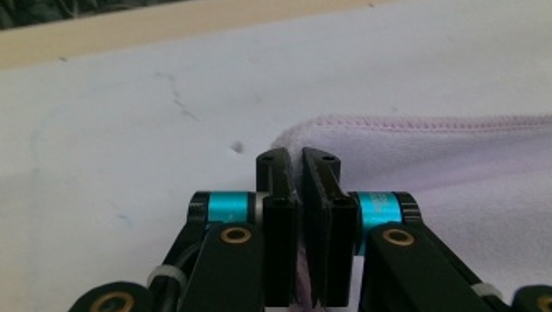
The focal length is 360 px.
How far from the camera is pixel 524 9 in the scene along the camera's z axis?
9.92 inches

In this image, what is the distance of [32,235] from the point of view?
0.457 ft

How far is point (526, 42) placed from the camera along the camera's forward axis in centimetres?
22.9

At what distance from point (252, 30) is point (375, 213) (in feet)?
0.573

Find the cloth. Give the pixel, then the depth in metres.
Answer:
[438,164], 0.160 metres

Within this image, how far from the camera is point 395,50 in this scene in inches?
8.64

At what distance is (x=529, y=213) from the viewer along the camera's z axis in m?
0.142

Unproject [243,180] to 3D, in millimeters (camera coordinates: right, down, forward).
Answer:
(-15, 11, 160)

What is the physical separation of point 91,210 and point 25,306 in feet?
0.135

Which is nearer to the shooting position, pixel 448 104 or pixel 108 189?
pixel 108 189

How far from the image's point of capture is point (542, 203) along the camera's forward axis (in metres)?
0.146

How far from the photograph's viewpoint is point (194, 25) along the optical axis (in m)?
0.230

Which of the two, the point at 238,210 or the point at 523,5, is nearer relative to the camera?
the point at 238,210

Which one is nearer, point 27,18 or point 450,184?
point 450,184

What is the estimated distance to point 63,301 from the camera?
125 mm

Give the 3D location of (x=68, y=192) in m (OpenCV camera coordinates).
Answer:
(-0.091, 0.016, 0.152)

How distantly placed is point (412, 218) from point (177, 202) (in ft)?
0.331
